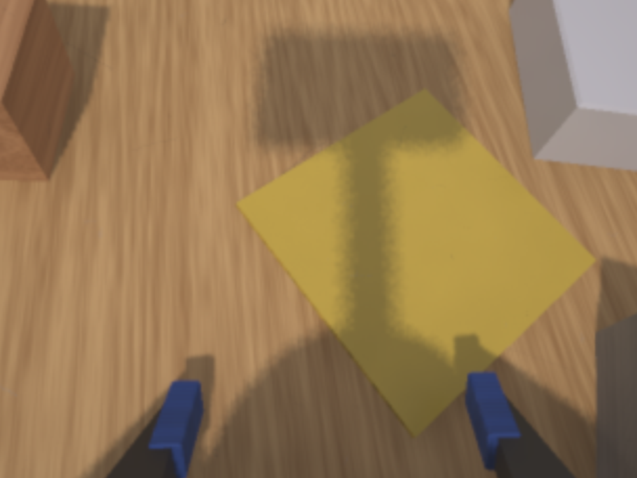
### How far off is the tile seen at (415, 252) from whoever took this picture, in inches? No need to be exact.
7 in

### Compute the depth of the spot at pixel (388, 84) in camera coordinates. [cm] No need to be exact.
21 cm

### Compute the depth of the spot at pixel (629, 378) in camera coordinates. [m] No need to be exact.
0.16 m

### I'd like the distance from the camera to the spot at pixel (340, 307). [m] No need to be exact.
0.17 m

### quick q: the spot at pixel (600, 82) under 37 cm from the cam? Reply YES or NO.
YES

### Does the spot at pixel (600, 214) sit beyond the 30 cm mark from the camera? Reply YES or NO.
NO

